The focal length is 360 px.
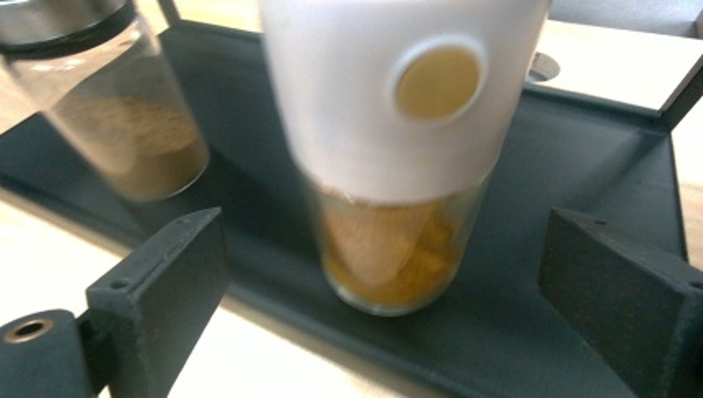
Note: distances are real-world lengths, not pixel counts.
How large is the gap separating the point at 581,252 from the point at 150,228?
6.67 inches

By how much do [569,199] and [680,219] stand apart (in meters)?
0.05

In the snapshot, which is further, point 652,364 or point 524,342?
point 524,342

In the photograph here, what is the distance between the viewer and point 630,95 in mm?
260

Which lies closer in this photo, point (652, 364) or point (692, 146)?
point (652, 364)

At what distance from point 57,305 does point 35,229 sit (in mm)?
52

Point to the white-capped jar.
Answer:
(398,156)

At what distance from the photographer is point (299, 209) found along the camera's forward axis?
18.2 centimetres

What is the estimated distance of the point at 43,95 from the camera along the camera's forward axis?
0.443ft

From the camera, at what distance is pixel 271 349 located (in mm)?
141

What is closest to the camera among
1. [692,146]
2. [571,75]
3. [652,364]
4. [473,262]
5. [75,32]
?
[652,364]

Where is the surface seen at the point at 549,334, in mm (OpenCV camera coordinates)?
(77, 52, 139)

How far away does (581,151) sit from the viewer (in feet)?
0.68

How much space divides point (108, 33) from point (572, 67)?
1.024 ft

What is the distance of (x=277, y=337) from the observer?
0.14 meters

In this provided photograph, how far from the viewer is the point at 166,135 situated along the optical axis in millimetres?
169

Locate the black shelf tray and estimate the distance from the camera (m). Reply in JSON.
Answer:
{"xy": [581, 174], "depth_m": 0.196}

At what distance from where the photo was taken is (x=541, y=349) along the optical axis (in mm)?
135

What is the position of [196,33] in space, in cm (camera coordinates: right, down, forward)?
(-13.0, -13.9, 30.2)
